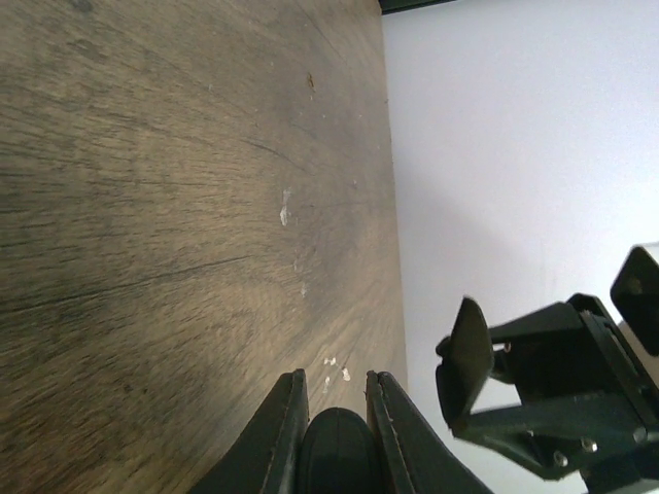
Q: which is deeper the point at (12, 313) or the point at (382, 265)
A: the point at (382, 265)
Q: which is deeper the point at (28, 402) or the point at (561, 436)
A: the point at (561, 436)
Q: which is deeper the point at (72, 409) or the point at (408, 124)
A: the point at (408, 124)
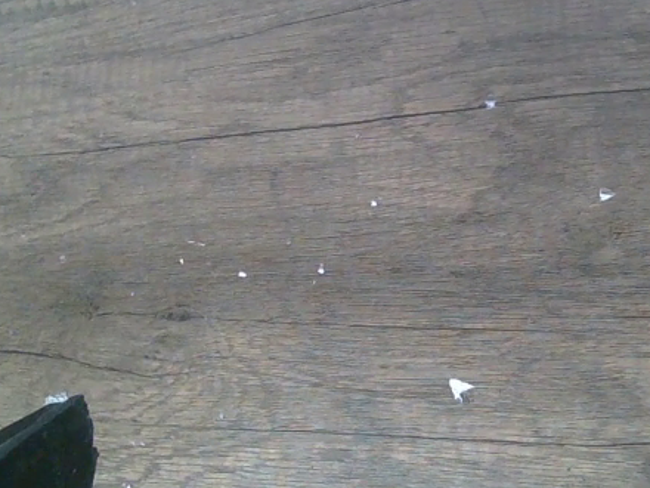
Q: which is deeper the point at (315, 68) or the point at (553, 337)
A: the point at (315, 68)
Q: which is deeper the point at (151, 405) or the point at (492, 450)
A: the point at (151, 405)
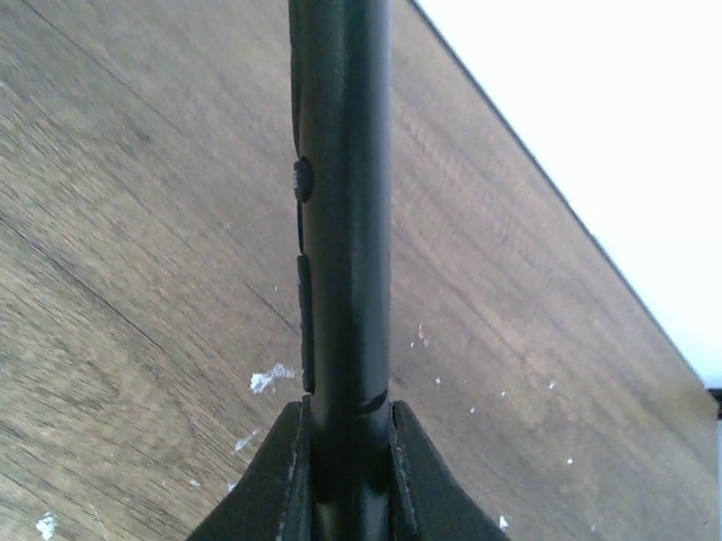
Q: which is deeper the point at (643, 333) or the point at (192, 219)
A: the point at (643, 333)
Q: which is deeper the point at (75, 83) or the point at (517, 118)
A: the point at (517, 118)
